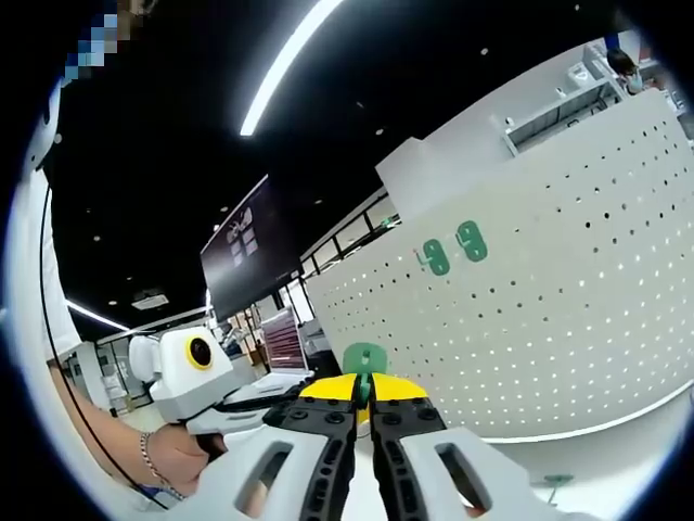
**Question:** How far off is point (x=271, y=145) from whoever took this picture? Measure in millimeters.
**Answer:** 2253 millimeters

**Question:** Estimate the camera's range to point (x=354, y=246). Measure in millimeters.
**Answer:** 4451 millimeters

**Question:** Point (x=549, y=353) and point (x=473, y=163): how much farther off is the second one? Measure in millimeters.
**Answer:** 2062 millimeters

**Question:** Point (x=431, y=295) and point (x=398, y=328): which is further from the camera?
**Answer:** Point (x=398, y=328)

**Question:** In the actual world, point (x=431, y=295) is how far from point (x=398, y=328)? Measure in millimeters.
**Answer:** 83 millimeters

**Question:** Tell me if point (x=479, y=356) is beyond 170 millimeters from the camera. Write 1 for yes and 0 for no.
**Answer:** 1

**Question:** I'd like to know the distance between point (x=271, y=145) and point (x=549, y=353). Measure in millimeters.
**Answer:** 2844 millimeters

